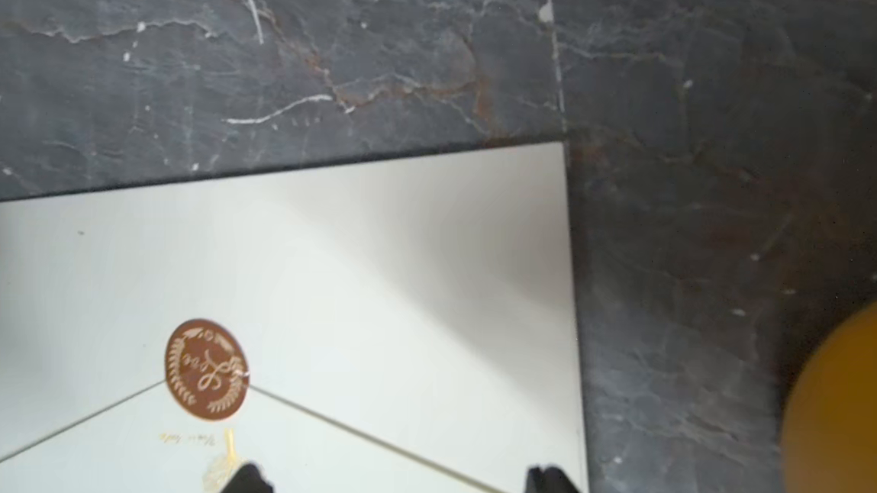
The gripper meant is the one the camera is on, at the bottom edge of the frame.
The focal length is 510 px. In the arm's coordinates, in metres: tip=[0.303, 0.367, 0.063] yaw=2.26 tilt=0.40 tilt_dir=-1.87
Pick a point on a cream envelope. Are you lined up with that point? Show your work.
Cream envelope: pixel (379, 281)
Where the gripper would land: (448, 371)
Error right in the image ≈ -0.019 m
Error up in the image ≈ 0.022 m
Image right, in the arm's axes = (cos(yaw), sin(yaw)) = (cos(2.26), sin(2.26)) = (-0.636, 0.772)
Image up, in the arm's axes = (-sin(yaw), cos(yaw)) = (-0.772, -0.636)
Move = error right * image right + error up * image up = -0.019 * (-0.636, 0.772) + 0.022 * (-0.772, -0.636) = (-0.005, -0.029) m
Goal = tip + move = (0.303, 0.367) + (-0.005, -0.029) = (0.298, 0.338) m
Distance to move = sqrt((-0.005)^2 + (-0.029)^2) = 0.029 m
Lined up (within 0.02 m)? 0.029 >= 0.02, so no
